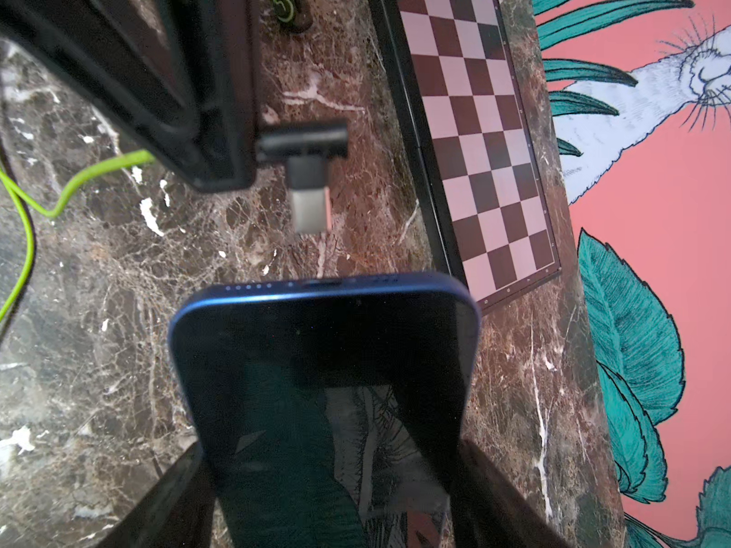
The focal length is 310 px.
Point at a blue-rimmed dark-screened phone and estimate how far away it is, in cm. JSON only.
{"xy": [324, 371], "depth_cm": 7.0}
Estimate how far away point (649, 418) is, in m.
0.38
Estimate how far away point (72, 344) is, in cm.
15.6
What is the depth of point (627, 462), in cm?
41.0
